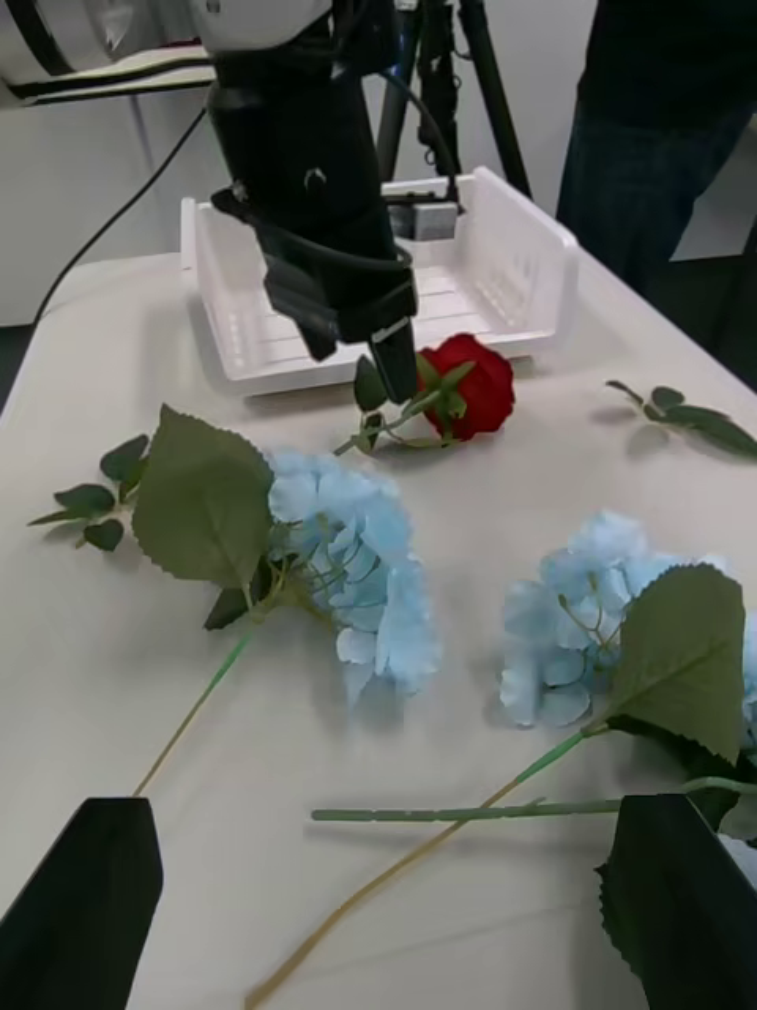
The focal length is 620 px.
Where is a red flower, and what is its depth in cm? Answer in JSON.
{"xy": [489, 398], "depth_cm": 52.3}
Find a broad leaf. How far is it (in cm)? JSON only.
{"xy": [197, 499], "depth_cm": 34.3}
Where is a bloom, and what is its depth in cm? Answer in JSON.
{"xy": [350, 545], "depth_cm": 36.3}
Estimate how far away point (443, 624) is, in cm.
41.0
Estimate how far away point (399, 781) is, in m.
0.335
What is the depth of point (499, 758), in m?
0.343
